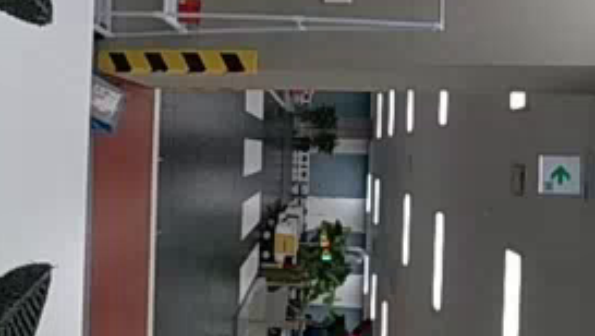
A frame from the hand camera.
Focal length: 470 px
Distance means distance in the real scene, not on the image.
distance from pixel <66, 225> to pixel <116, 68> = 1.9 m
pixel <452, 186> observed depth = 6.1 m
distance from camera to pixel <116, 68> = 2.2 m
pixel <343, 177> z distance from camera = 11.8 m
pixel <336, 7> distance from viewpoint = 2.1 m
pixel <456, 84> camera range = 2.6 m
